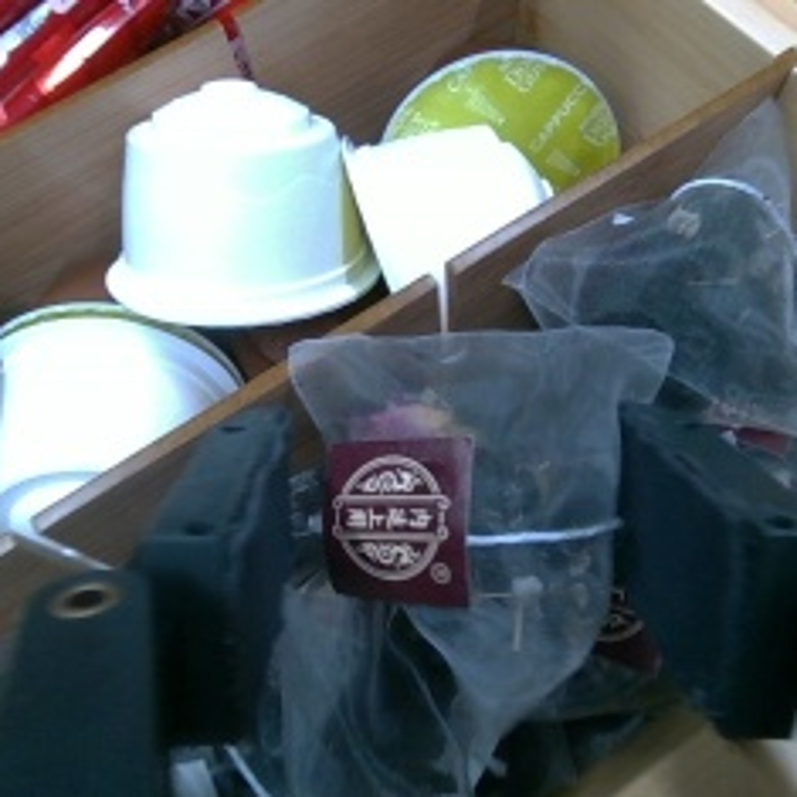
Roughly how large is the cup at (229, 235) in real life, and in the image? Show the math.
Actual span ≈ 4.2 cm
Endpoints: (188, 96), (256, 323)
Span in pixels = sqrt((256 - 188)^2 + (323 - 96)^2) = 237 px
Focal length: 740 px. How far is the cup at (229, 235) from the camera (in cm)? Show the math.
Depth = focal length * actual span / span in pixels = 740 * 4.2 / 237 = 13.1 cm
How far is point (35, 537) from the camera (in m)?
0.101
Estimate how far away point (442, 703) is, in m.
0.105
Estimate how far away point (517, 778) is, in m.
0.109
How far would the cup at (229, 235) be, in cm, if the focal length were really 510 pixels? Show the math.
Depth = focal length * actual span / span in pixels = 510 * 4.2 / 237 = 9.0 cm
